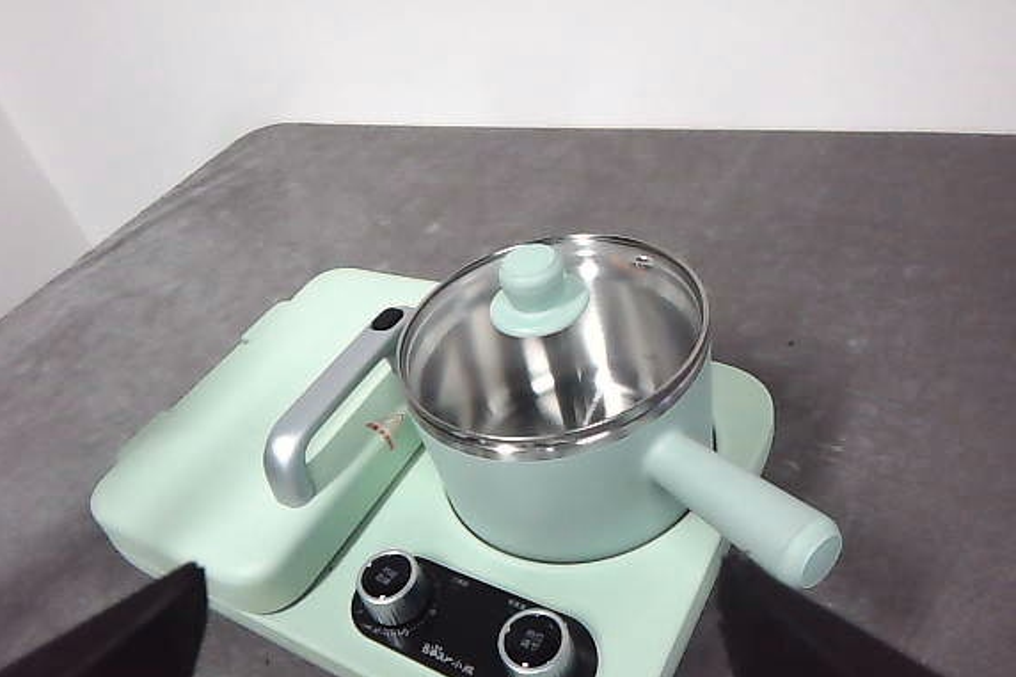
The estimate for the length of the lid at pixel column 560, row 342 is fifteen centimetres.
The range from the camera to the lid at pixel column 560, row 342 is thirty-nine centimetres.
